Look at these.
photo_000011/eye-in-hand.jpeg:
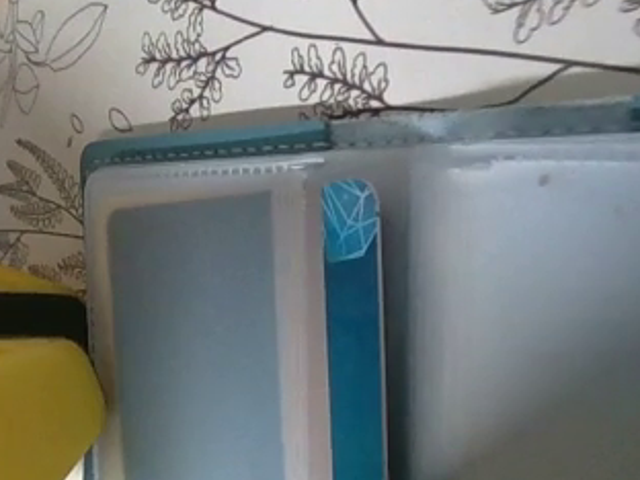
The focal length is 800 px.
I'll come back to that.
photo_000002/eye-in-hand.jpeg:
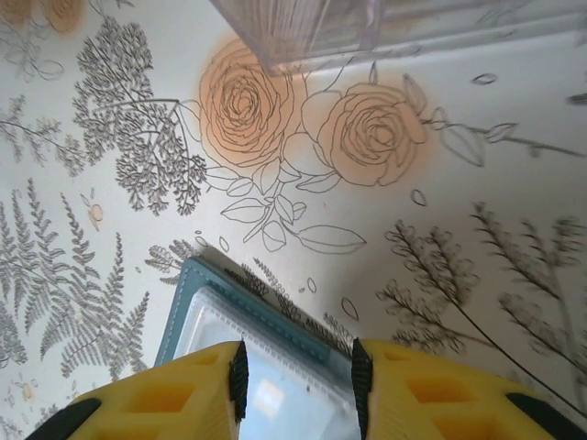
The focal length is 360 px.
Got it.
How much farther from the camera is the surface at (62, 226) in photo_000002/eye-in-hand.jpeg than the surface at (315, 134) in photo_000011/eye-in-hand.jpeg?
6.0cm
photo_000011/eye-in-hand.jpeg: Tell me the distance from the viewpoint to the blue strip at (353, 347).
About 9.5cm
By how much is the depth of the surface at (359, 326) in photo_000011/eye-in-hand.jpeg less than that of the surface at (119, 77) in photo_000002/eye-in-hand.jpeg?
4.2cm
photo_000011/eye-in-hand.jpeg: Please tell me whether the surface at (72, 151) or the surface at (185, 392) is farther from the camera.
The surface at (72, 151)
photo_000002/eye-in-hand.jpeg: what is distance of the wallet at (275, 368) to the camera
About 10.9cm
